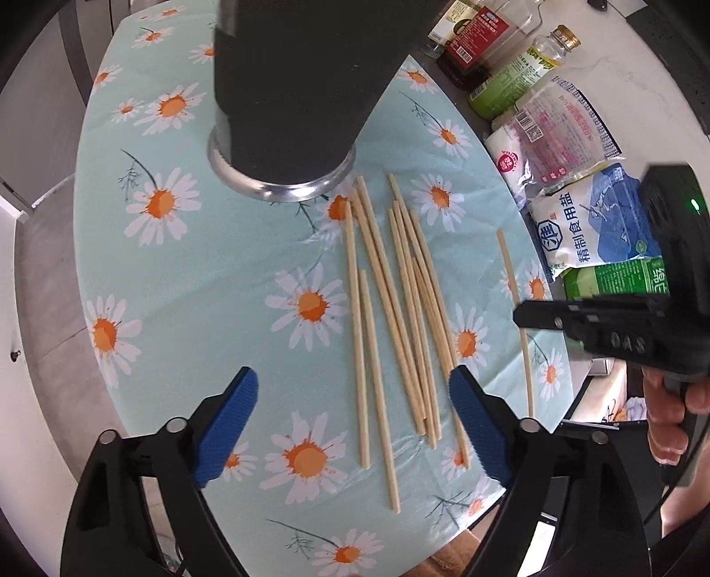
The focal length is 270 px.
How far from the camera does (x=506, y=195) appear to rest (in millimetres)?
274

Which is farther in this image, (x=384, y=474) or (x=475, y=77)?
(x=475, y=77)

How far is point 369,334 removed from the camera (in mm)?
186

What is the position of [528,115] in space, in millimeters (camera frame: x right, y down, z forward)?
(195, -207, 215)

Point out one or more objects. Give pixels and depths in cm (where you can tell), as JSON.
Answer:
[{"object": "daisy tablecloth", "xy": [186, 266], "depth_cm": 15.1}, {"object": "green packet", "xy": [621, 275]}]

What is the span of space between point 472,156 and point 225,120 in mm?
262

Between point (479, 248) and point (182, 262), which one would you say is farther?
point (479, 248)

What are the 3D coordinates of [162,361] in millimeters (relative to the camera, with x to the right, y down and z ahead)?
(-122, 40, 136)

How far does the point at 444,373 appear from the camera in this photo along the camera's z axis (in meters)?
0.204

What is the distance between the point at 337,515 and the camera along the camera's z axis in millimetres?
155

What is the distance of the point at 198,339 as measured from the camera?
14.8 cm

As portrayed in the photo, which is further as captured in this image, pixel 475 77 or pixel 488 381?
pixel 475 77

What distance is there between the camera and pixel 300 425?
0.528ft

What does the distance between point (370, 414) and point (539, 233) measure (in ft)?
0.949

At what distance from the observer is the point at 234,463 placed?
5.54 inches

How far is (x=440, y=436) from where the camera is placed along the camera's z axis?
192 millimetres

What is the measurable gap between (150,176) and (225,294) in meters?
0.114

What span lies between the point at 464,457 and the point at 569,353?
0.226 meters
